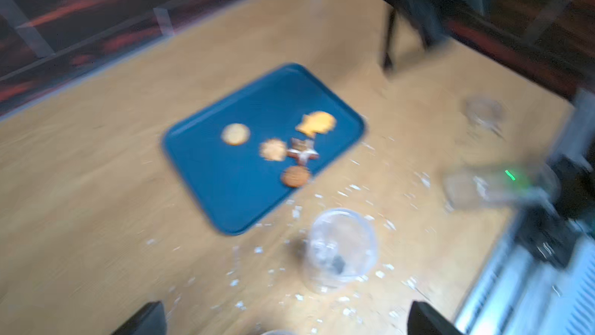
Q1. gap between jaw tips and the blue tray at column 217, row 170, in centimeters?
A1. 32.5 cm

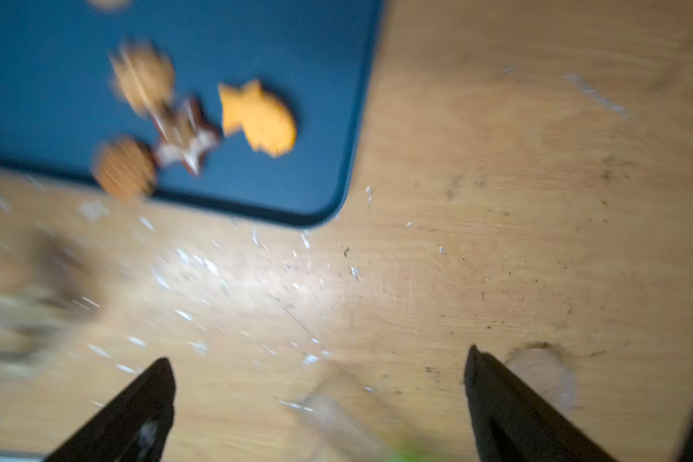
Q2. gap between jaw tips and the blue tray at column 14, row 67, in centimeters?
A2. 29.3 cm

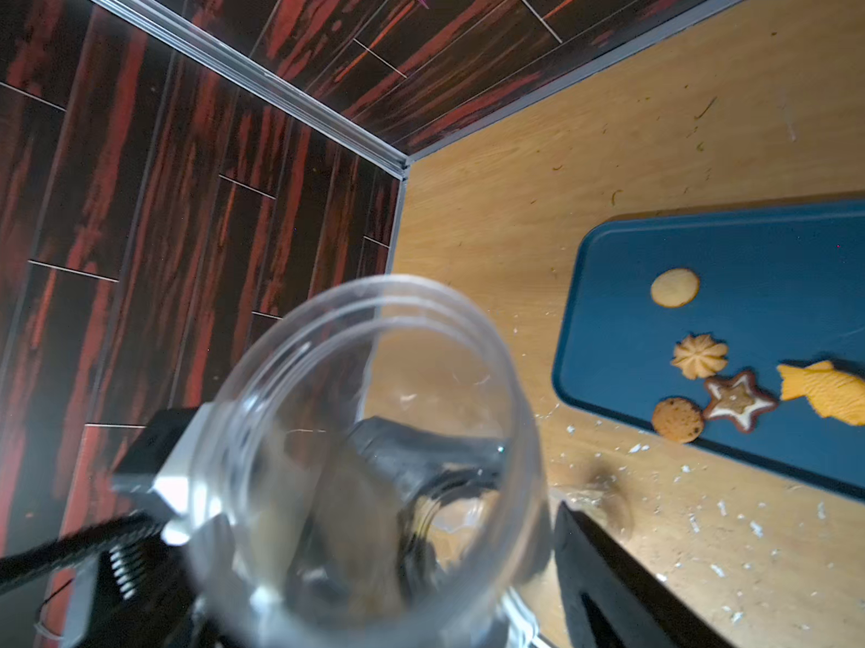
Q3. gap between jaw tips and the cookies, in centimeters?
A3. 38.9 cm

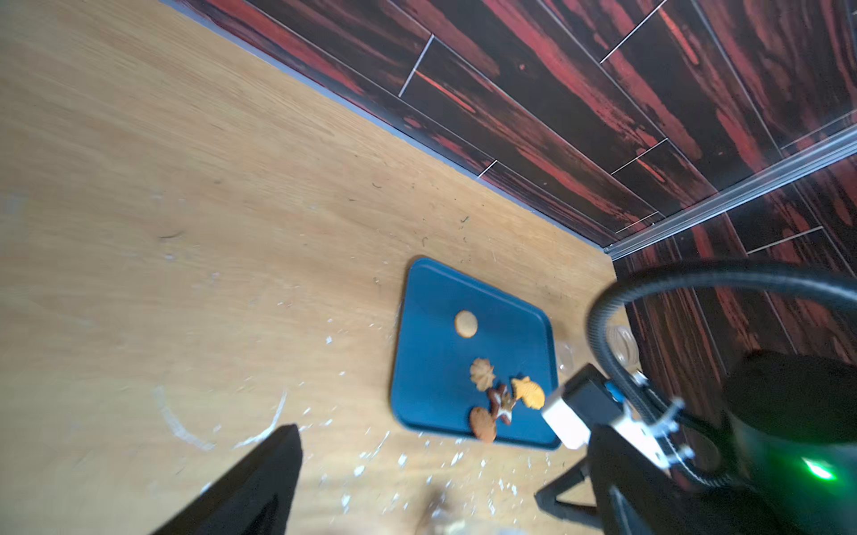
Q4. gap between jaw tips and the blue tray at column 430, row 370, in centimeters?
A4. 31.1 cm

